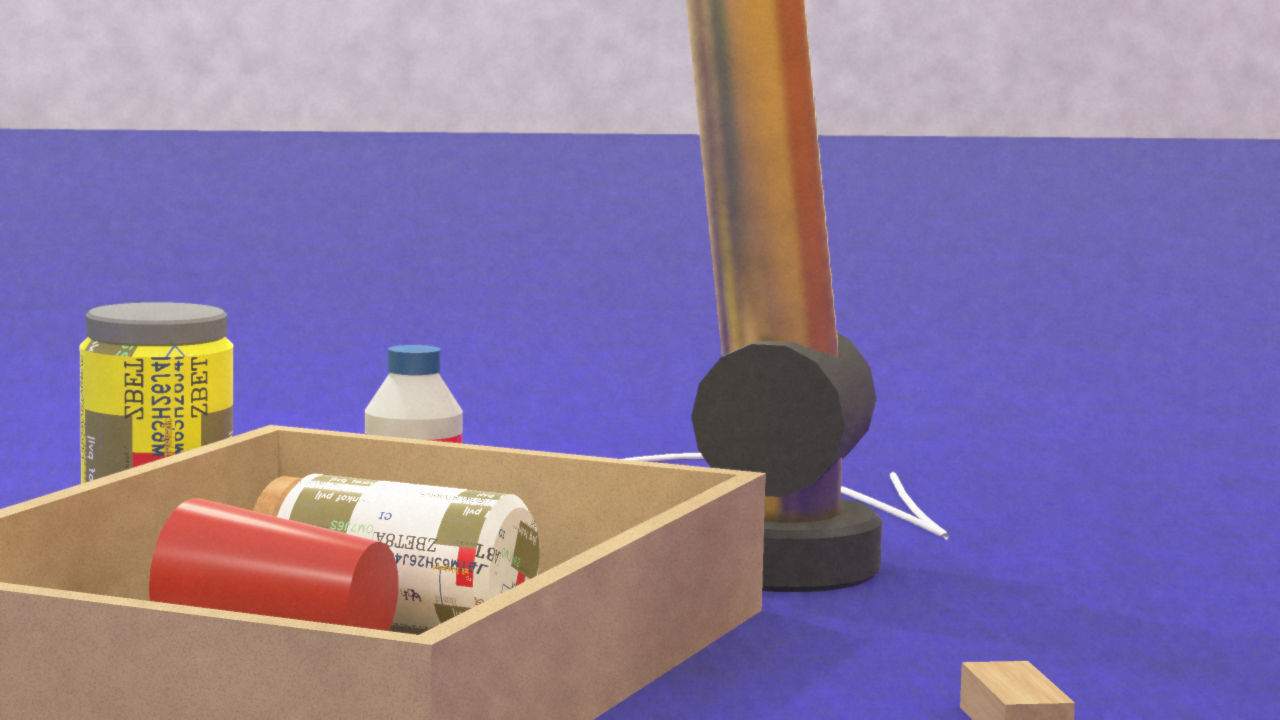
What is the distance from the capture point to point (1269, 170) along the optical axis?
4.465m

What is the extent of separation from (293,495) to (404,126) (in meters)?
3.529

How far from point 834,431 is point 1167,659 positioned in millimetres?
225

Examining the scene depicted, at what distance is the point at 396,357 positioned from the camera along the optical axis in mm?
1576

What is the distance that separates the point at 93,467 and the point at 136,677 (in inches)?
17.10

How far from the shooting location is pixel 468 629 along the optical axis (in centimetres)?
113.4

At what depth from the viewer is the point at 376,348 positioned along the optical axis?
2.374 metres

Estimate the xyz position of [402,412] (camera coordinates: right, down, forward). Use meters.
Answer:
(-0.135, 0.030, 1.567)

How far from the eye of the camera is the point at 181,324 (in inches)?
61.32

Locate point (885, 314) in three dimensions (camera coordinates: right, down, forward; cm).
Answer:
(23.6, -4.4, 265.8)

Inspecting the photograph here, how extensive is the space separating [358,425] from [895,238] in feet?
4.712

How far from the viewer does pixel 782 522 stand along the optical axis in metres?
1.538

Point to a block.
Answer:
(1011, 693)

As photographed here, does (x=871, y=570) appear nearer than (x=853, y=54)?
Yes

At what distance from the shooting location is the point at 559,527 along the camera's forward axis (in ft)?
4.945

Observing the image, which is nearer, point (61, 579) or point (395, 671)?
point (395, 671)

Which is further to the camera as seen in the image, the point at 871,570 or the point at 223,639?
the point at 871,570

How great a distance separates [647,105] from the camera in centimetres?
497.6
